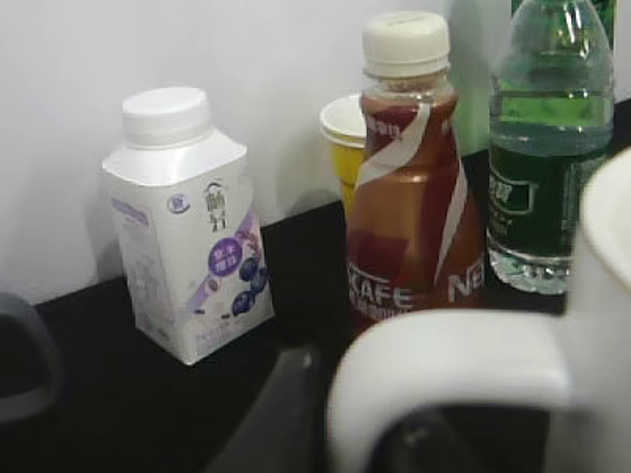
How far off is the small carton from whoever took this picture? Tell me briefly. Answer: Seen from the camera, the small carton lies at a depth of 13.4 inches.
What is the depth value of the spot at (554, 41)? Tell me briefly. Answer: Seen from the camera, the spot at (554, 41) lies at a depth of 13.1 inches.
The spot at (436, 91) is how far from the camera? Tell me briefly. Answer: The spot at (436, 91) has a depth from the camera of 11.0 inches.
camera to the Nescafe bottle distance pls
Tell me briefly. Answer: The camera sees the Nescafe bottle at a depth of 11.2 inches.
